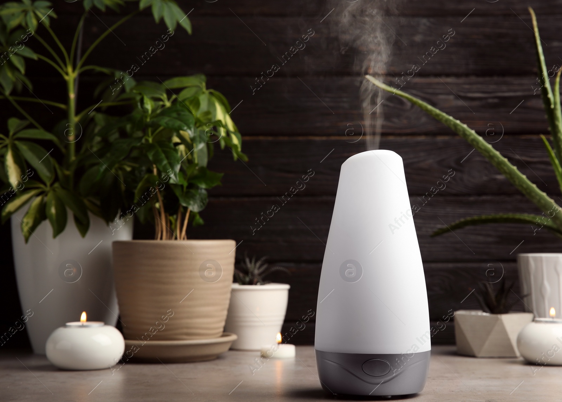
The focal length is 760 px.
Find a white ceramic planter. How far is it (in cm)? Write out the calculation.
Pixel: (65, 274)
Opposite edges: (31, 345), (94, 216)
Apparent size = sqrt((94 - 31)**2 + (345 - 216)**2) = 144 px
True size ~ 21.1 cm
Depth = focal length * true size / apparent size = 760 * 21.1 / 144 = 111.4 cm
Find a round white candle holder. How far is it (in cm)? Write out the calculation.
Pixel: (85, 346)
Opposite edges: (45, 348), (124, 344)
Apparent size = sqrt((124 - 45)**2 + (348 - 344)**2) = 79 px
True size ~ 10.2 cm
Depth = focal length * true size / apparent size = 760 * 10.2 / 79 = 98.1 cm
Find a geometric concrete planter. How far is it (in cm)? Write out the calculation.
Pixel: (489, 333)
Opposite edges: (455, 334), (532, 320)
Apparent size = sqrt((532 - 455)**2 + (334 - 320)**2) = 78 px
True size ~ 11.4 cm
Depth = focal length * true size / apparent size = 760 * 11.4 / 78 = 111.1 cm
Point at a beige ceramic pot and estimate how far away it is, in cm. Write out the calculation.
Pixel: (174, 288)
Opposite edges: (117, 292), (231, 283)
Apparent size = sqrt((231 - 117)**2 + (292 - 283)**2) = 114 px
True size ~ 15.8 cm
Depth = focal length * true size / apparent size = 760 * 15.8 / 114 = 105.3 cm
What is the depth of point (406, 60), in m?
1.295
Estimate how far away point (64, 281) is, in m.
1.112
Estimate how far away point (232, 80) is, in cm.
128.7
